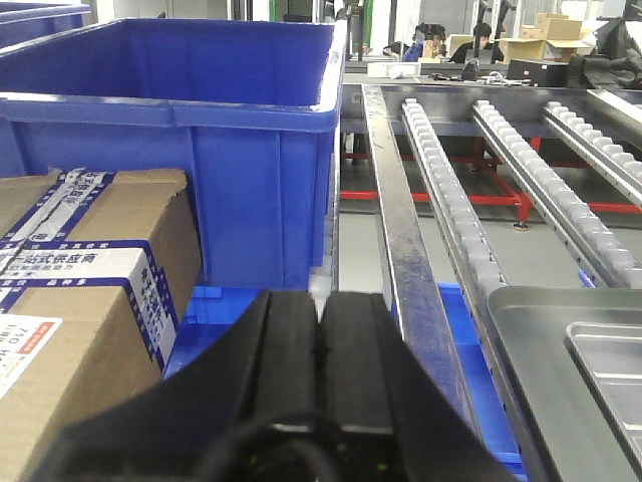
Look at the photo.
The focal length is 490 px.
So how far away from us is the silver tray at (611, 363) in this picture? 36.4 cm
So how far away from us is point (44, 279) in this picture? 28.7 cm
If I'm looking through this camera, how far away is point (591, 457)? 29.0 cm
distance from camera to point (179, 169)? 39.3 cm
I need the depth offset of point (76, 265) relative to point (479, 463), please. 23.3 cm
between point (500, 382) and point (222, 357) which is further from camera point (500, 382)
The silver tray at (611, 363) is how far from point (479, 463)? 36.7 cm
